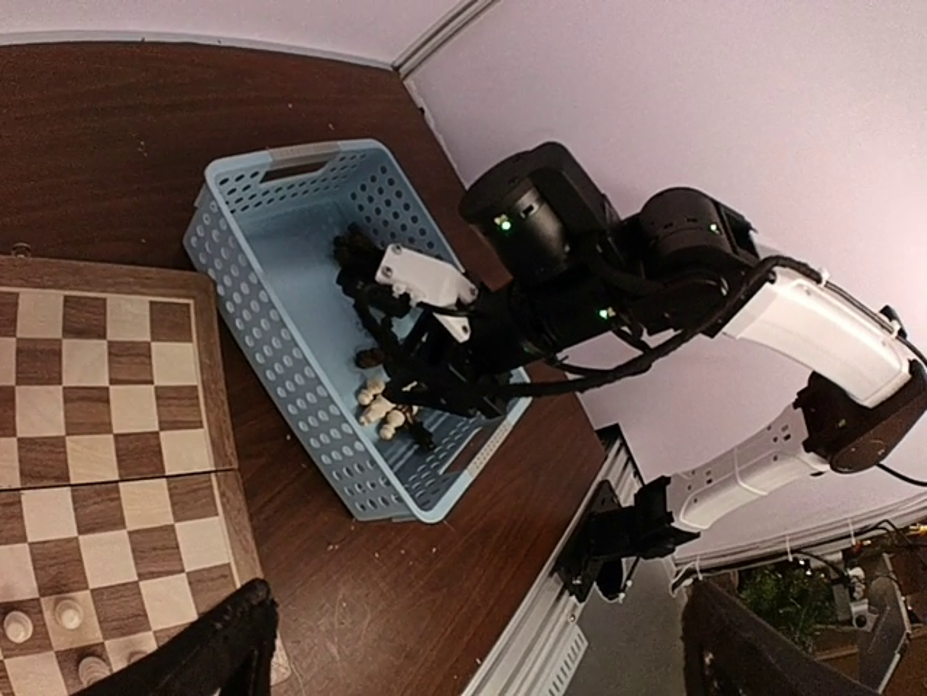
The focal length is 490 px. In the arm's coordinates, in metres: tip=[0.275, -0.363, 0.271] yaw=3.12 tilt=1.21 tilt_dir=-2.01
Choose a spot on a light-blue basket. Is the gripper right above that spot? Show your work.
Light-blue basket: pixel (275, 206)
Spot straight below the gripper: (180, 607)
Error right in the image ≈ -0.023 m (measured parallel to the ground, though from here the point appears right of the landing spot)
Error up in the image ≈ 0.334 m
Image right, in the arm's axes = (cos(yaw), sin(yaw)) = (cos(3.12), sin(3.12)) = (-1.000, 0.022)
Image up, in the arm's axes = (-sin(yaw), cos(yaw)) = (-0.022, -1.000)
Move = error right × image right + error up × image up = -0.023 × (-1.000, 0.022) + 0.334 × (-0.022, -1.000) = (0.016, -0.335) m
Target = tip + move = (0.275, -0.363) + (0.016, -0.335) = (0.291, -0.698) m
Length of the move = √(0.016² + (-0.335)²) = 0.335 m
Lined up (within 0.02 m)? 0.335 ≥ 0.02, so no
